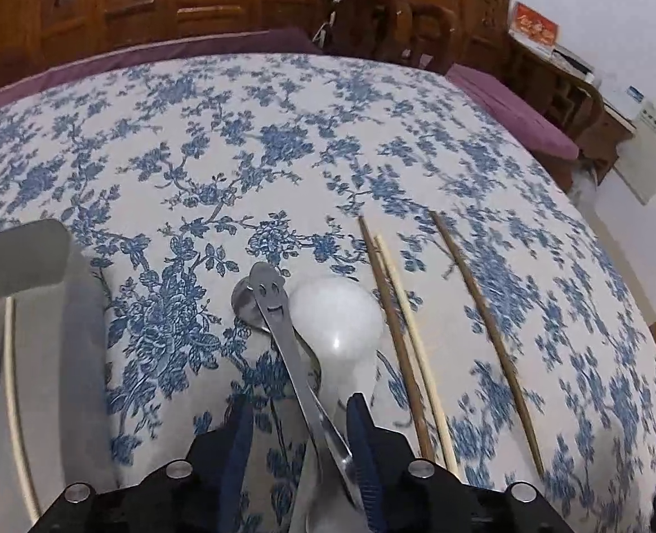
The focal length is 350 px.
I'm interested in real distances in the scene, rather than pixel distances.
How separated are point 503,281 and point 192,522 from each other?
0.26 meters

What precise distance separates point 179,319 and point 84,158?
0.20 m

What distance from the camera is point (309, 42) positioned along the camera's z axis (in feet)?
2.81

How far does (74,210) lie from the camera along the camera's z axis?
0.21 m

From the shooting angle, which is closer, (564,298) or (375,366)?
(375,366)

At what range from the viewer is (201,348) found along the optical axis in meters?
0.17

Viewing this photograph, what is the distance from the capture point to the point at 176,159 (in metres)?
0.26

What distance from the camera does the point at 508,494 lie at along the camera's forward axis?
0.06 metres

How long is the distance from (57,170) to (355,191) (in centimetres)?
26.2

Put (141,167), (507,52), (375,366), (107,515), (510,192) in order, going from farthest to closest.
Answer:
1. (507,52)
2. (510,192)
3. (141,167)
4. (375,366)
5. (107,515)

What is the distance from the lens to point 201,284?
0.622ft

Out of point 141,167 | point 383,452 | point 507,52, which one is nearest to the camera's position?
point 383,452

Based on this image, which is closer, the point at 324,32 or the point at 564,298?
the point at 564,298

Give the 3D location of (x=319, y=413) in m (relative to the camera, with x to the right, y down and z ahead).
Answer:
(-0.003, 0.067, 0.149)

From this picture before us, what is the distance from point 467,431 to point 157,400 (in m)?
0.17

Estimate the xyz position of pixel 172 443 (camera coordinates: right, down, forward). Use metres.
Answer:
(-0.072, 0.080, 0.133)

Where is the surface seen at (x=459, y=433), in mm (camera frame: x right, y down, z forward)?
(74, 88, 164)

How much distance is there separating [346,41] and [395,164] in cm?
63.3

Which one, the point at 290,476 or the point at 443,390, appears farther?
the point at 443,390

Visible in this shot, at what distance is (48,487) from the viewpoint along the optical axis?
98 millimetres

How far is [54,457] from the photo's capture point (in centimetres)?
10.8

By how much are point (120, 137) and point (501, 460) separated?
39.3 cm

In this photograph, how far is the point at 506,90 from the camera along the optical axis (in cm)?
101.4
